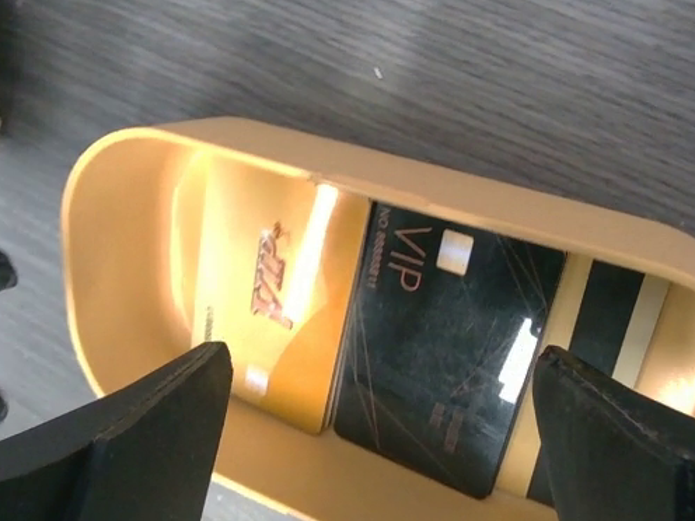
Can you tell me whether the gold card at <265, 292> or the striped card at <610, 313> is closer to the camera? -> The striped card
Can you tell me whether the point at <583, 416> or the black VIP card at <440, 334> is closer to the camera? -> The point at <583, 416>
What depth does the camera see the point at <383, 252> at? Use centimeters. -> About 16.9 cm
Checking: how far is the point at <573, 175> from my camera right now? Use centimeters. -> About 15.0 cm
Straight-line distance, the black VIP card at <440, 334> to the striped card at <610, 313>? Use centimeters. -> About 4.6 cm
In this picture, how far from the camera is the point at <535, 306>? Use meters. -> About 0.154 m
